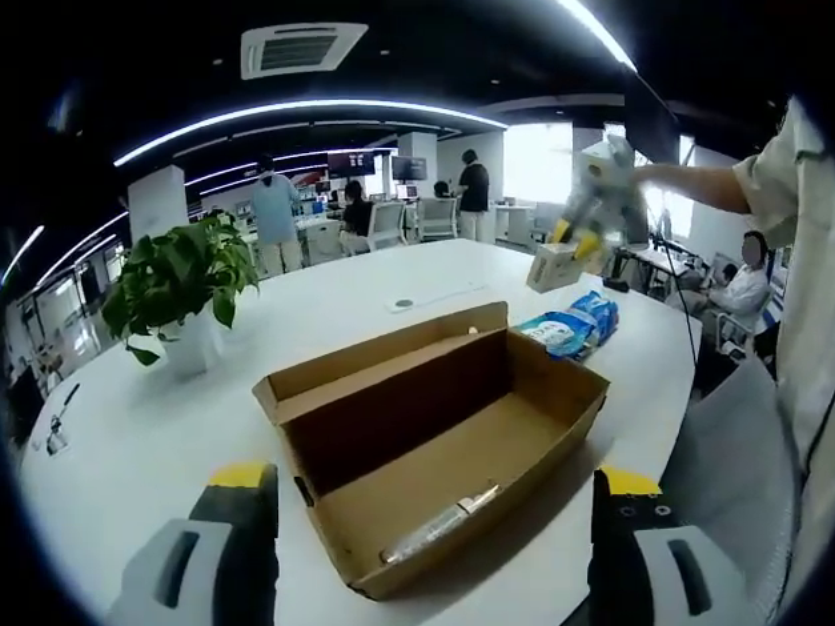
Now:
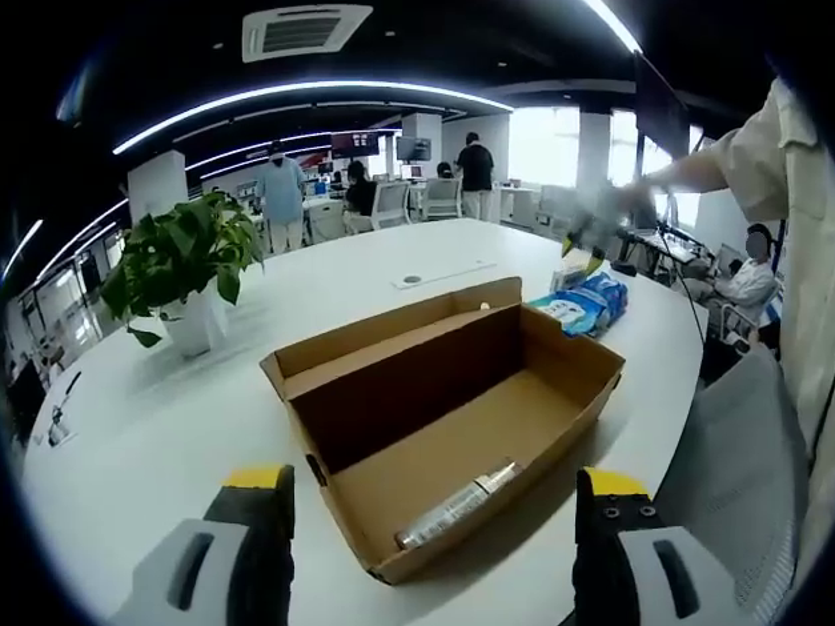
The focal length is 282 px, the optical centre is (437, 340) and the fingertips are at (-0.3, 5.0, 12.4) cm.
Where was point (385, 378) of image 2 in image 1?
[375, 403]
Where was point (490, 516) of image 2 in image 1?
[473, 535]
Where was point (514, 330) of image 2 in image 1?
[501, 354]
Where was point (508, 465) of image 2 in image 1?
[491, 488]
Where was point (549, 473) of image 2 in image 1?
[531, 494]
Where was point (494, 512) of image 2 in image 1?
[477, 531]
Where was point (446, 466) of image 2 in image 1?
[432, 488]
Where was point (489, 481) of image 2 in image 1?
[472, 503]
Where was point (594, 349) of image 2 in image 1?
[578, 372]
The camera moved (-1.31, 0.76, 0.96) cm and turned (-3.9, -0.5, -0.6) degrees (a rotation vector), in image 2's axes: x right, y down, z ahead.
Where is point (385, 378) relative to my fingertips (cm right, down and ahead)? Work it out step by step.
Match in image 1: (375, 403)
Lens distortion: too large to triangulate
Depth ≈ 25.8 cm
Right of the camera = (x - centre x) · depth / focal length = (385 - 437) · 25.8 / 282 = -4.8 cm
Down from the camera = (y - centre y) · depth / focal length = (378 - 340) · 25.8 / 282 = 3.5 cm
Offset = (right, down, depth) - fingertips = (-4.8, 3.5, 25.8) - (-0.3, 5.0, 12.4) = (-4.5, -1.5, 13.4) cm
Between the fingers? no
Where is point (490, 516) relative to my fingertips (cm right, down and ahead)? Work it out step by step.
Match in image 1: (473, 535)
Lens distortion: too large to triangulate
Depth ≈ 19.4 cm
Right of the camera ≈ 4.4 cm
Down from the camera ≈ 14.3 cm
Offset = (right, down, depth) - fingertips = (4.4, 14.3, 19.4) - (-0.3, 5.0, 12.4) = (4.7, 9.3, 7.0) cm
Between the fingers? no
